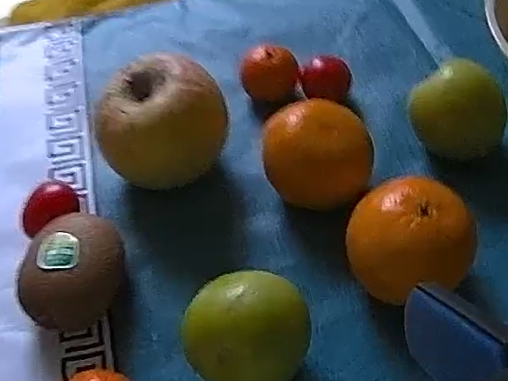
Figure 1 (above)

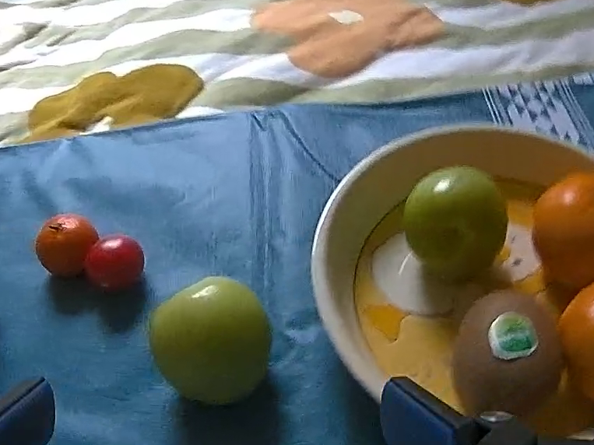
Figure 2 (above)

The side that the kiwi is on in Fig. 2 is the right.
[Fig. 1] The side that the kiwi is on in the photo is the left.
